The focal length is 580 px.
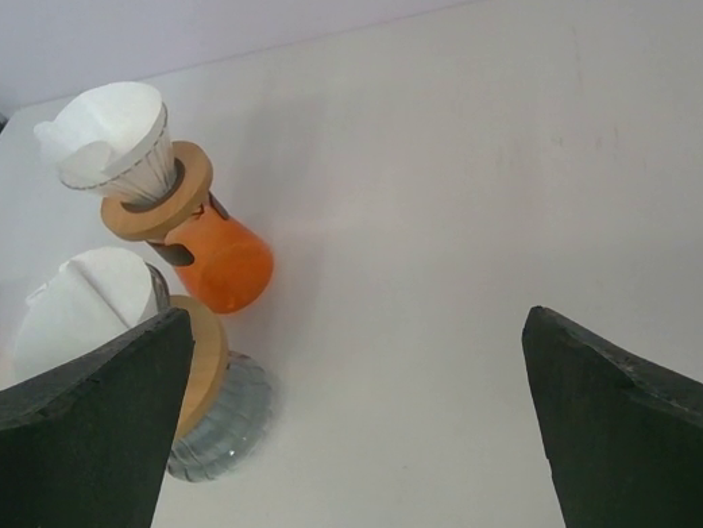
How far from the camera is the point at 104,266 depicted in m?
0.40

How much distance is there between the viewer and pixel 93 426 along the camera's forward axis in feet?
0.31

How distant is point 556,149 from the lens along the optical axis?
21.14 inches

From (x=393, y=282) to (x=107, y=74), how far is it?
624 mm

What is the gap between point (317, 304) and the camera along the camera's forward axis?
53.5 centimetres

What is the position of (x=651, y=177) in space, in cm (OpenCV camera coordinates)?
(25.4, -7.3, 48.5)

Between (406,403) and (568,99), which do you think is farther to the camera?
(568,99)

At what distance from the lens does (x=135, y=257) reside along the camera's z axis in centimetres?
38.7

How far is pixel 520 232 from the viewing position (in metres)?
0.50

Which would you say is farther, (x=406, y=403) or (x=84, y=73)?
(x=84, y=73)

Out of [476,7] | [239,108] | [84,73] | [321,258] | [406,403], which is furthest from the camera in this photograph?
[84,73]

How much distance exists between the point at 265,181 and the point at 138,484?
1.836 ft

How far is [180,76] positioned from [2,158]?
312 millimetres

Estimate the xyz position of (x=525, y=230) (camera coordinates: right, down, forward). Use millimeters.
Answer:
(151, -29, 501)

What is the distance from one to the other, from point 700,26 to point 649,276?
29.6 cm

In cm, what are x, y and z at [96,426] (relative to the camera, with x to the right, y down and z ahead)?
(-4.1, 2.6, 9.6)

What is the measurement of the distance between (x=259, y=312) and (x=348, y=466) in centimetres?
17.6

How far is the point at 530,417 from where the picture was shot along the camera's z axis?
413 millimetres

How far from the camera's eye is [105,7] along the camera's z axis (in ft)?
2.56

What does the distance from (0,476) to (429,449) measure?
38.6 centimetres

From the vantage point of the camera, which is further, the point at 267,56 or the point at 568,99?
the point at 267,56

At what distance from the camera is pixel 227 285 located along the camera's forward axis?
1.781ft

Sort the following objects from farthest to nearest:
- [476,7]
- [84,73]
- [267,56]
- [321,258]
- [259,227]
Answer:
1. [84,73]
2. [267,56]
3. [476,7]
4. [259,227]
5. [321,258]
